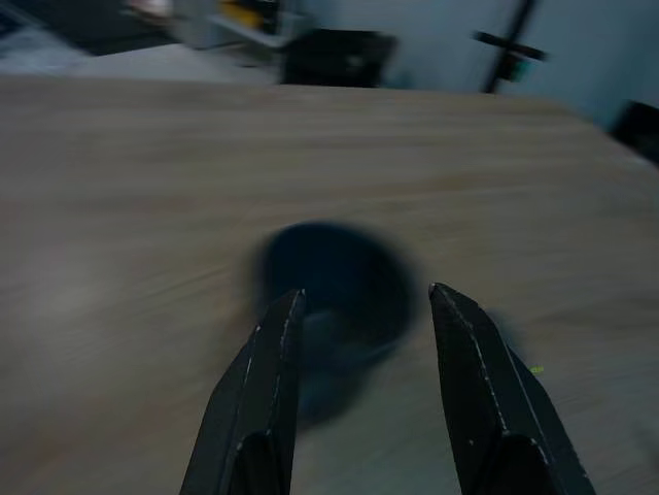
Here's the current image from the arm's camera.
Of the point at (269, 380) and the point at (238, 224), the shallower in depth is the point at (269, 380).
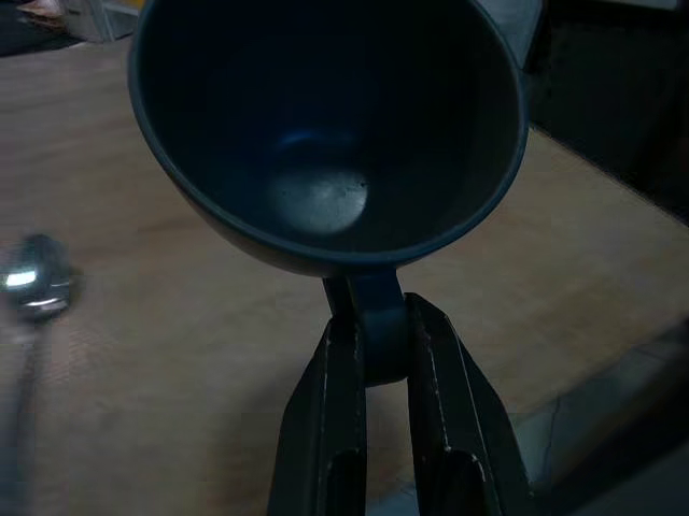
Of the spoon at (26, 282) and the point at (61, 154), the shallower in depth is the spoon at (26, 282).
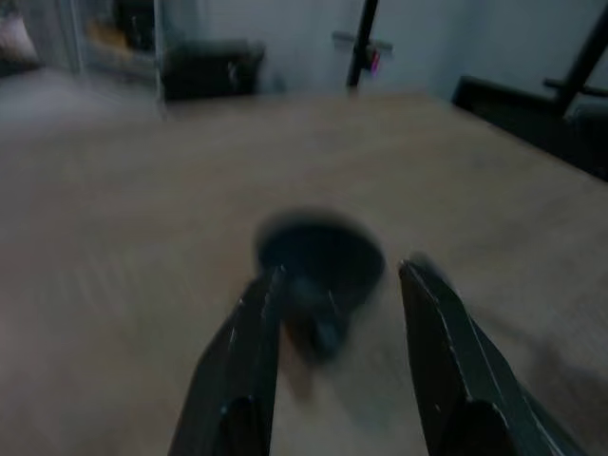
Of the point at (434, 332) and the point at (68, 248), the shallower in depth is the point at (434, 332).
